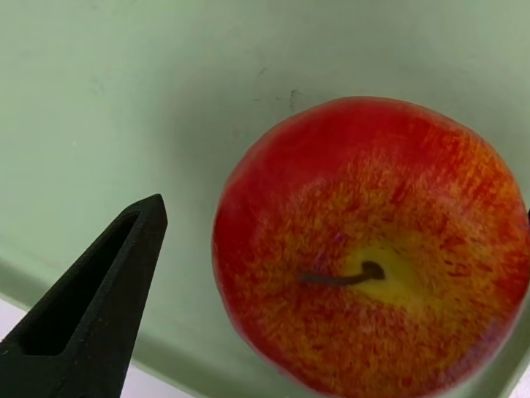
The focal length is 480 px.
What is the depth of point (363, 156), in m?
0.096
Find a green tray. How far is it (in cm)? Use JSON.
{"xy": [54, 92], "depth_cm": 17.8}
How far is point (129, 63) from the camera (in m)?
0.171
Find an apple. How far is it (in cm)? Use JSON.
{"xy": [373, 254], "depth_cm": 10.3}
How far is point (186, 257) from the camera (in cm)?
18.2
